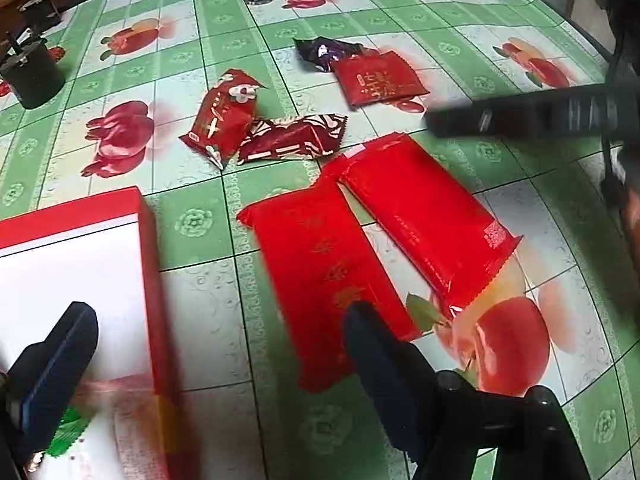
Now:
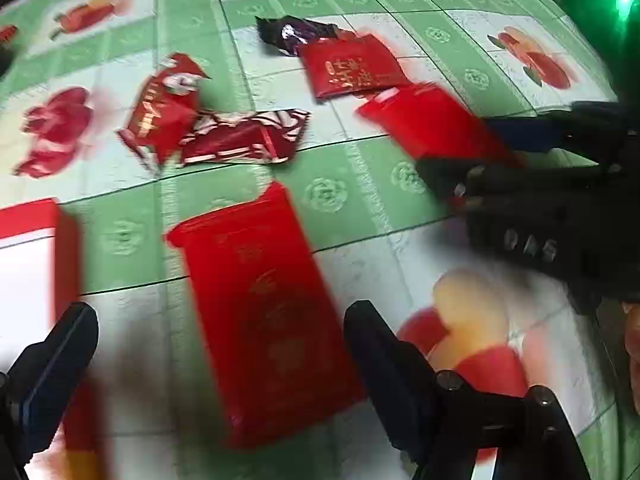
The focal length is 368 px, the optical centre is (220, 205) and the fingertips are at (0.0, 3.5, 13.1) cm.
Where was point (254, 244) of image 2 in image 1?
[314, 220]
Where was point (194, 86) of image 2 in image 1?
[253, 94]
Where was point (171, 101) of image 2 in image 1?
[233, 108]
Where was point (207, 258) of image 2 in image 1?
[275, 234]
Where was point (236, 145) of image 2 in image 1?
[290, 142]
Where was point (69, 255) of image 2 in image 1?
[149, 238]
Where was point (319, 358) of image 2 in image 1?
[376, 311]
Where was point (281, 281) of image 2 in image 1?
[338, 250]
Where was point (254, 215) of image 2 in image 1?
[311, 197]
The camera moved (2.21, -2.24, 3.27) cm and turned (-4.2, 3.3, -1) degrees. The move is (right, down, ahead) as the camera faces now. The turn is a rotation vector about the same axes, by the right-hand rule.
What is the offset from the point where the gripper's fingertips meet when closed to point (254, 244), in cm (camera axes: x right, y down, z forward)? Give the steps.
Match in image 1: (314, 220)
Lens distortion: small
Corrected for the turn = (314, 220) rotated by (4.2, -3.3, 1) degrees = (292, 194)
Disparity in y = 194 - 244 = -50 px
Pixels from centre = 194 - 205 = -11 px
Depth = (focal length * move down - pixels from centre * move ahead) / disparity = (368 * (-2.24) - (-11) * 3.27) / (-50) = (-824.32 - (-35.97)) / (-50) = -788.35 / (-50) = 15.8 cm
Right of the camera = (x - centre x) * depth / focal length = (254 - 220) * 15.8 / 368 = 1.5 cm
Down from the camera = (y - centre y) * depth / focal length = (244 - 205) * 15.8 / 368 = 1.7 cm
From the fingertips = (right, down, depth) - fingertips = (1.5, 1.7, 15.8) - (0.0, 3.5, 13.1) = (1.5, -1.8, 2.7) cm
Would closing now pinch that exact spot? no
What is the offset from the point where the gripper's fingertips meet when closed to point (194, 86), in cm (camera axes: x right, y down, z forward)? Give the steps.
Match in image 1: (253, 94)
Lens distortion: small
Corrected for the turn = (253, 94) rotated by (4.2, -3.3, 1) degrees = (234, 65)
Disparity in x = 234 - 194 = 40 px
Pixels from centre = 234 - 220 = 14 px
Depth = (focal length * move right - pixels from centre * move ahead) / disparity = (368 * 2.21 - 14 * 3.27) / 40 = (813.28 - 45.78) / 40 = 767.5 / 40 = 19.2 cm
Right of the camera ~ -1.4 cm
Down from the camera ~ -6.5 cm
From the fingertips = (right, down, depth) - fingertips = (-1.4, -6.5, 19.2) - (0.0, 3.5, 13.1) = (-1.4, -10.0, 6.1) cm
Would closing now pinch that exact spot? no
